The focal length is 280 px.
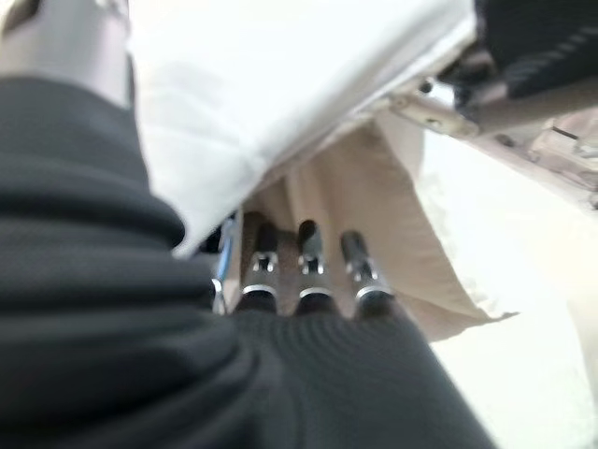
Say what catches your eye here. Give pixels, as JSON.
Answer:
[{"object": "cloth", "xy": [279, 84]}]

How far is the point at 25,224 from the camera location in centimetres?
4.7

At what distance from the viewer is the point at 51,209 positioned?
4.8 cm

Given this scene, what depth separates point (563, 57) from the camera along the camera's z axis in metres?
0.081

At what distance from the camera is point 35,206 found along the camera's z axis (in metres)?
0.047

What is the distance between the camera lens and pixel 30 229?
1.85 inches
